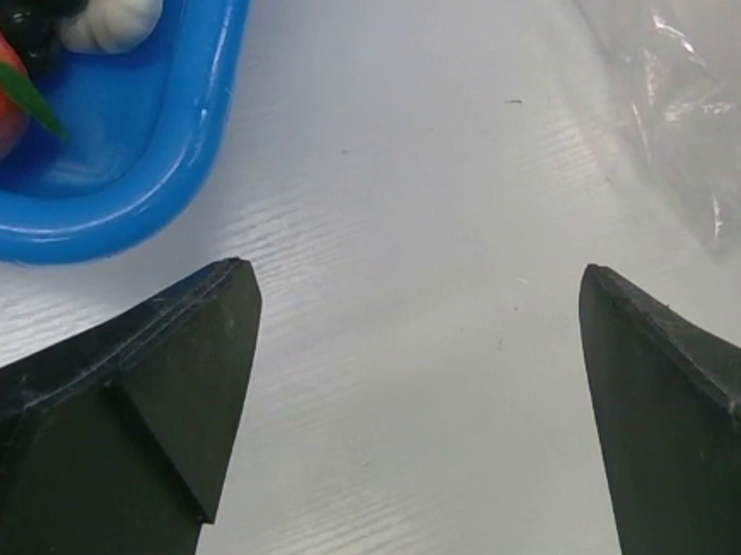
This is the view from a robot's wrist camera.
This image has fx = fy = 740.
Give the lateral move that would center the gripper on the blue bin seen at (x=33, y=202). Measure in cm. 9.8 centimetres left, more or less.
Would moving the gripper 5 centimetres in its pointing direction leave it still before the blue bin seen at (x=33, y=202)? no
